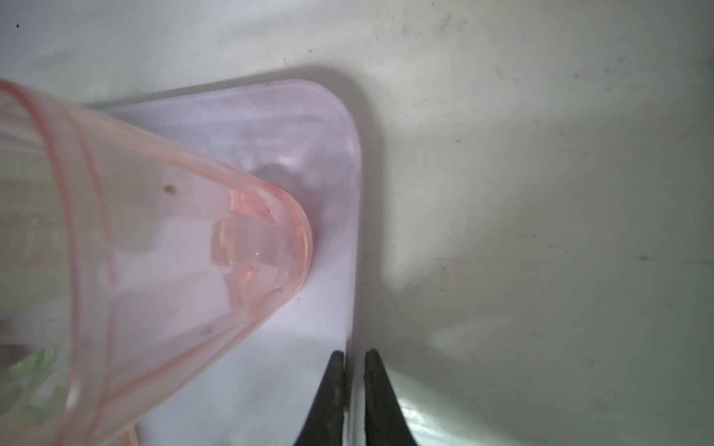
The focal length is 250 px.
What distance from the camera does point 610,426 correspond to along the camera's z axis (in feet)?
0.25

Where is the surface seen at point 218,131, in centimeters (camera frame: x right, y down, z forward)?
(-6.8, -4.1, 12.4)

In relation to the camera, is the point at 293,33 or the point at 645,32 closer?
the point at 645,32

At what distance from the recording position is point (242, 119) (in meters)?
0.12

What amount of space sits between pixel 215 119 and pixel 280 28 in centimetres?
5.1

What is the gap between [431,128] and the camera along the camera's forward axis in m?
0.09

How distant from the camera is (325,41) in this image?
10.6 cm

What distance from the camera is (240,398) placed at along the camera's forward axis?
0.12 m

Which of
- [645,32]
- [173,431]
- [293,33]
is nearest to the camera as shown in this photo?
[645,32]

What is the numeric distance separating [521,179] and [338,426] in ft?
0.29

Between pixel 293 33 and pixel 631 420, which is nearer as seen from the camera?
pixel 631 420

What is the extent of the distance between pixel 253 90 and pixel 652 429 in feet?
0.59

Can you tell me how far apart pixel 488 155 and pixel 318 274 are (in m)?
0.08

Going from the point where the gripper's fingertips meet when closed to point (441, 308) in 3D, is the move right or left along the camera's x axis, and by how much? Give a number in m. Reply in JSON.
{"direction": "right", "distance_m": 0.033}

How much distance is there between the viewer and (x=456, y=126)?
0.09 meters

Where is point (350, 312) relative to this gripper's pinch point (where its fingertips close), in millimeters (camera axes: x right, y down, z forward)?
(-1, -14, 10)

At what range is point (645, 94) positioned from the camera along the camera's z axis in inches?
2.84

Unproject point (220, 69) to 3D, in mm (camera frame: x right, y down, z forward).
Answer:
(-68, -70, 126)

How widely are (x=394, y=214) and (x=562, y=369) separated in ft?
0.23

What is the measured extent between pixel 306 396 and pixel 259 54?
0.15 meters

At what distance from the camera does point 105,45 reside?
0.16m

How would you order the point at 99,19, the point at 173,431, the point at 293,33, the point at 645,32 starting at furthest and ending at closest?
the point at 99,19 → the point at 173,431 → the point at 293,33 → the point at 645,32

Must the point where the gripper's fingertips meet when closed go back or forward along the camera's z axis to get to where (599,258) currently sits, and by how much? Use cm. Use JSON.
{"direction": "back", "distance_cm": 1.8}

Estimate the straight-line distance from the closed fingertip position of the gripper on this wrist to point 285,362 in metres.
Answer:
0.04

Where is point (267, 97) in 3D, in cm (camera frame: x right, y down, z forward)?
(-4.0, -5.1, 11.2)

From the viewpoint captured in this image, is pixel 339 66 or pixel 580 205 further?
pixel 339 66

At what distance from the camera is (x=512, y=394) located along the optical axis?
8.6 centimetres
